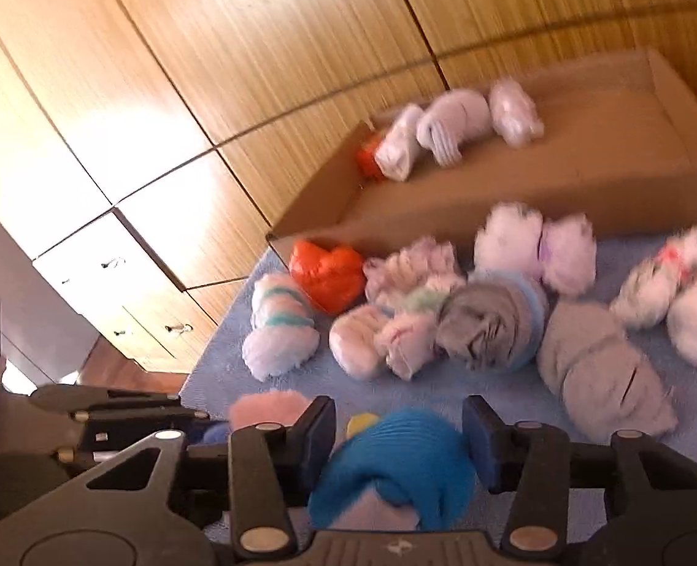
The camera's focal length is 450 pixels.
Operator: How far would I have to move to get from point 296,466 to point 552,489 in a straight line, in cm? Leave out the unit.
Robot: 5.1
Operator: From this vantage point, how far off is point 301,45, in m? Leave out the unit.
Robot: 0.448
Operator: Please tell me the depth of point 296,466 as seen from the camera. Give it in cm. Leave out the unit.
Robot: 8.8
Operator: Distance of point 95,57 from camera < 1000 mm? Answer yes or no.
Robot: yes
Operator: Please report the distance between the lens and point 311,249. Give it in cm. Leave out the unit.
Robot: 30.9
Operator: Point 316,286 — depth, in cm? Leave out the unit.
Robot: 29.8
